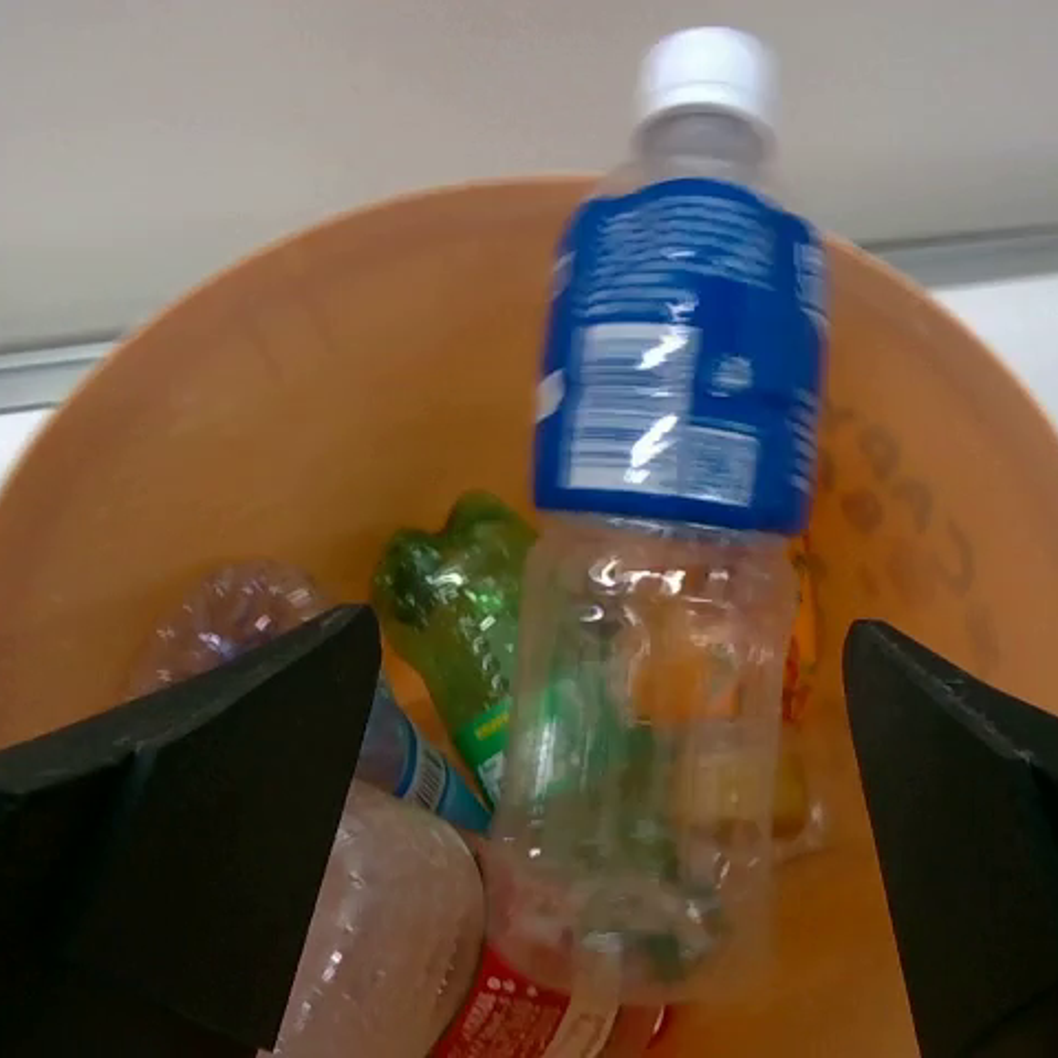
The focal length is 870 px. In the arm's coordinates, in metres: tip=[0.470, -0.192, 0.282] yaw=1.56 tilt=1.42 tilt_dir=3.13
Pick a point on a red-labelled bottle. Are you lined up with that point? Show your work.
Red-labelled bottle: at (514, 1012)
Where the gripper would land if it went straight down: (591, 881)
Error right in the picture ≈ -0.016 m
Error up in the picture ≈ -0.056 m
Picture right, in the arm's axes = (cos(yaw), sin(yaw)) = (cos(1.56), sin(1.56)) = (0.011, 1.000)
Picture up, in the arm's axes = (-sin(yaw), cos(yaw)) = (-1.000, 0.011)
Move = error right · picture right + error up · picture up = -0.016 · (0.011, 1.000) + (-0.056) · (-1.000, 0.011) = (0.056, -0.017) m
New position = tip + move = (0.470, -0.192) + (0.056, -0.017) = (0.526, -0.209) m
Distance to move = √(0.056² + (-0.017)²) = 0.059 m
Lined up (within 0.02 m)? 0.059 ≥ 0.02, so no
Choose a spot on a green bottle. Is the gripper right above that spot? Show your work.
Green bottle: at (455, 598)
Where the gripper would land if it went straight down: (591, 881)
Error right in the picture ≈ -0.051 m
Error up in the picture ≈ 0.069 m
Picture right, in the arm's axes = (cos(yaw), sin(yaw)) = (cos(1.56), sin(1.56)) = (0.011, 1.000)
Picture up, in the arm's axes = (-sin(yaw), cos(yaw)) = (-1.000, 0.011)
Move = error right · picture right + error up · picture up = -0.051 · (0.011, 1.000) + 0.069 · (-1.000, 0.011) = (-0.070, -0.050) m
New position = tip + move = (0.470, -0.192) + (-0.070, -0.050) = (0.400, -0.242) m
Distance to move = √((-0.070)² + (-0.050)²) = 0.086 m
Lined up (within 0.02 m)? 0.086 ≥ 0.02, so no
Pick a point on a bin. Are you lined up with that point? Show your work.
Bin: at (973, 554)
Where the gripper would land if it went straight down: (591, 881)
Error right in the picture ≈ 0.097 m
Error up in the picture ≈ 0.052 m
Picture right, in the arm's axes = (cos(yaw), sin(yaw)) = (cos(1.56), sin(1.56)) = (0.011, 1.000)
Picture up, in the arm's axes = (-sin(yaw), cos(yaw)) = (-1.000, 0.011)
Move = error right · picture right + error up · picture up = 0.097 · (0.011, 1.000) + 0.052 · (-1.000, 0.011) = (-0.051, 0.098) m
New position = tip + move = (0.470, -0.192) + (-0.051, 0.098) = (0.419, -0.094) m
Distance to move = √((-0.051)² + 0.098²) = 0.110 m
Lined up (within 0.02 m)? 0.110 ≥ 0.02, so no
